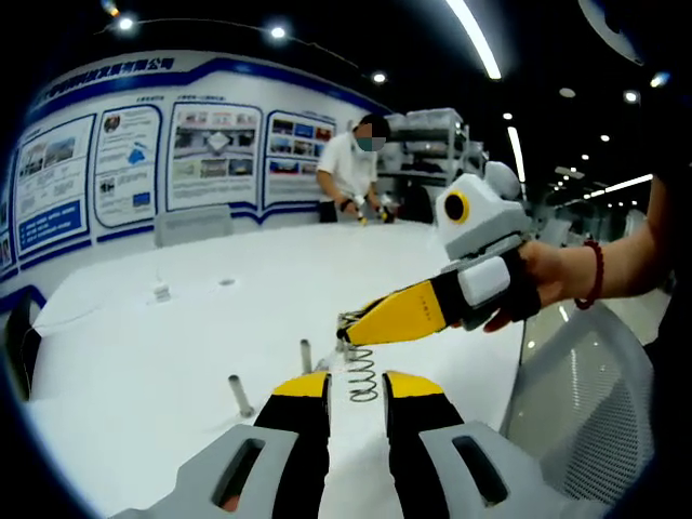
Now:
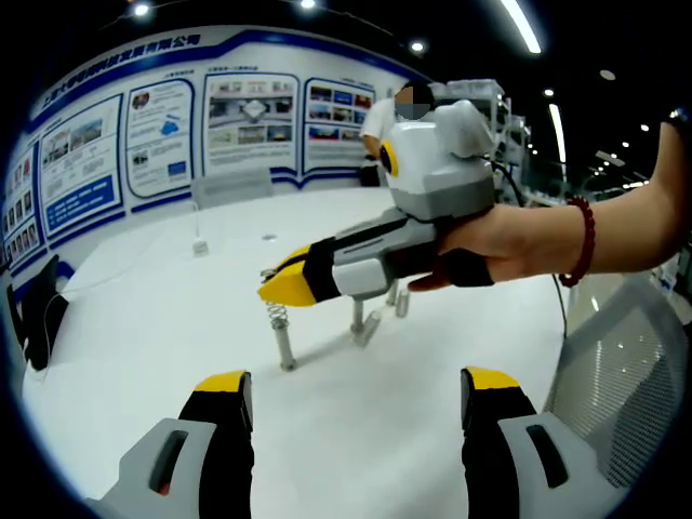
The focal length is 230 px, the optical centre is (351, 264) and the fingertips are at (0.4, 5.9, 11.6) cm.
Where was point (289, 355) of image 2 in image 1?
[246, 404]
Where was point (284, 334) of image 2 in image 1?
[239, 387]
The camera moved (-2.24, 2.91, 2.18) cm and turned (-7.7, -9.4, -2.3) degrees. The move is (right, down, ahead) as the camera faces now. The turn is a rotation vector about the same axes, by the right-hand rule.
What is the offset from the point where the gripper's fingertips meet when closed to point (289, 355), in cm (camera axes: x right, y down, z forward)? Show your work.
Same point in image 1: (246, 404)
Lens distortion: too large to triangulate
Depth by eye ≈ 20.0 cm
Right of the camera ≈ -5.9 cm
Down from the camera ≈ 8.6 cm
Offset = (right, down, depth) - fingertips = (-5.9, 8.6, 20.0) - (0.4, 5.9, 11.6) = (-6.3, 2.7, 8.4) cm
Between the fingers? no
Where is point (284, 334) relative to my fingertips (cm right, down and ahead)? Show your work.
Same point in image 1: (239, 387)
Lens distortion: too large to triangulate
Depth by eye ≈ 18.7 cm
Right of the camera ≈ -5.8 cm
Down from the camera ≈ 6.1 cm
Offset = (right, down, depth) - fingertips = (-5.8, 6.1, 18.7) - (0.4, 5.9, 11.6) = (-6.2, 0.2, 7.1) cm
Between the fingers? no
